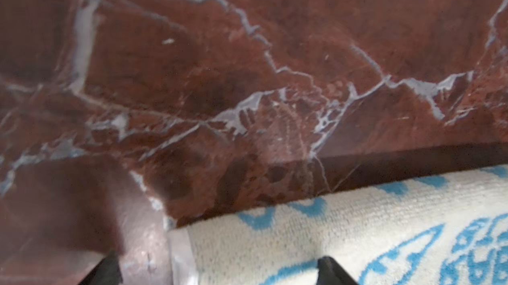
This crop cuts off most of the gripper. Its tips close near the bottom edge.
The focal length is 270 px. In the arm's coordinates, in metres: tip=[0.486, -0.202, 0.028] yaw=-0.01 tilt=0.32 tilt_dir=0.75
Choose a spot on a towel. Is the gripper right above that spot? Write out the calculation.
Towel: at (475, 252)
Spot straight below the gripper: (215, 275)
Error right in the image ~ 0.135 m
Error up in the image ~ -0.023 m, ignoring height (the point only appears above the landing spot because of the viewpoint)
Image right, in the arm's axes = (cos(yaw), sin(yaw)) = (cos(-0.01), sin(-0.01)) = (1.000, -0.010)
Image up, in the arm's axes = (-sin(yaw), cos(yaw)) = (0.010, 1.000)
Move = error right * image right + error up * image up = 0.135 * (1.000, -0.010) + (-0.023) * (0.010, 1.000) = (0.135, -0.024) m
Target = tip + move = (0.486, -0.202) + (0.135, -0.024) = (0.621, -0.226) m
Length of the move = sqrt(0.135**2 + (-0.024)**2) = 0.137 m
Lined up (within 0.02 m)? 0.137 >= 0.02, so no
